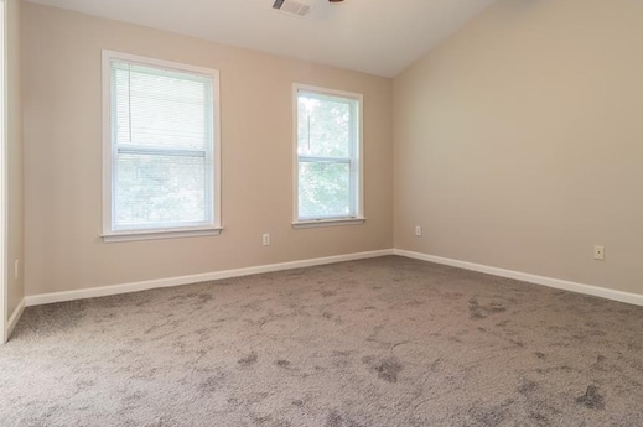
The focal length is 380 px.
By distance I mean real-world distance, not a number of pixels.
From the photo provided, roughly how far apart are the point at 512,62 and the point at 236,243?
325 cm

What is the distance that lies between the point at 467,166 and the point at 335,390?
3.13m

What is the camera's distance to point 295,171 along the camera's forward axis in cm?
419

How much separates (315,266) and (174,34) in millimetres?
2713

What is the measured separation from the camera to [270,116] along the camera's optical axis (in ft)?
13.0

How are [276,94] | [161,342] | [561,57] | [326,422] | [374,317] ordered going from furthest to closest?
[276,94] > [561,57] > [374,317] > [161,342] > [326,422]

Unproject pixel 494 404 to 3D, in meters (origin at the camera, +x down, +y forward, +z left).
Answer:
(0.79, 1.66, -0.72)

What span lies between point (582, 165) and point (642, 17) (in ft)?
3.86

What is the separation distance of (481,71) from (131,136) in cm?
348

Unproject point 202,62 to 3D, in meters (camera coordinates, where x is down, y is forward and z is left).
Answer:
(-1.43, 3.54, 1.12)

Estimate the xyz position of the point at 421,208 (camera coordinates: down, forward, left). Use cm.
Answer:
(-7, 468, -122)

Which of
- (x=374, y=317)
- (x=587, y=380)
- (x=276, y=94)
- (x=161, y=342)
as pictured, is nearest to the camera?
(x=587, y=380)

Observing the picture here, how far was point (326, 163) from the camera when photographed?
448cm

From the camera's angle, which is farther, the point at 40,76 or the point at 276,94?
the point at 276,94

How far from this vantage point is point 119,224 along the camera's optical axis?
128 inches

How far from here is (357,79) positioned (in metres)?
4.60

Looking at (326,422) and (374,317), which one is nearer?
(326,422)

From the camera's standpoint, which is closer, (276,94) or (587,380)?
(587,380)

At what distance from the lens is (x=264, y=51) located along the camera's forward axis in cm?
387

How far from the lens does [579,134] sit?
3278 millimetres

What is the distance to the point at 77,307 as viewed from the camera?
9.46 ft

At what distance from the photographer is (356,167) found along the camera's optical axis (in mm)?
4694

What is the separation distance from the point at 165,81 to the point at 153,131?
479 mm
